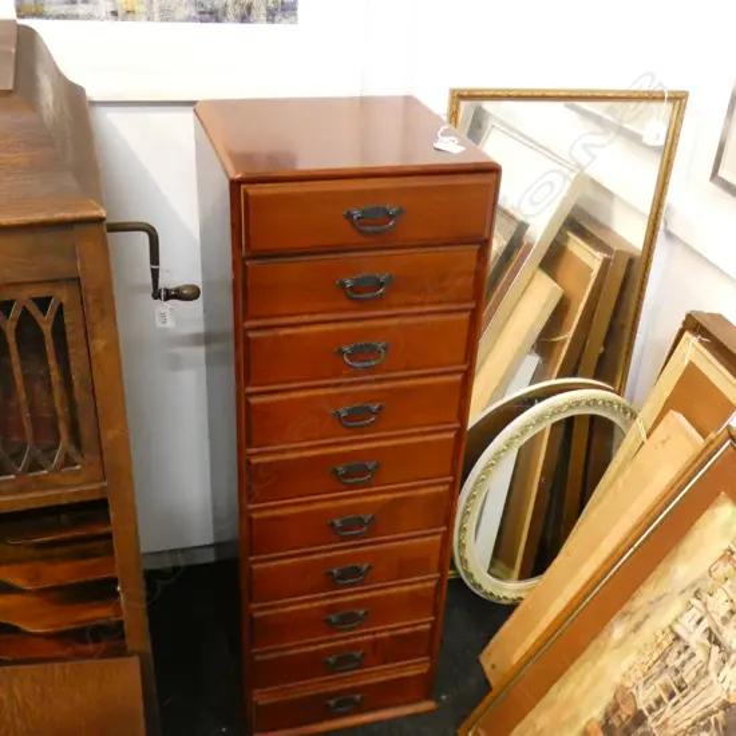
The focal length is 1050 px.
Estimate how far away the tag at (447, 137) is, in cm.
170.9
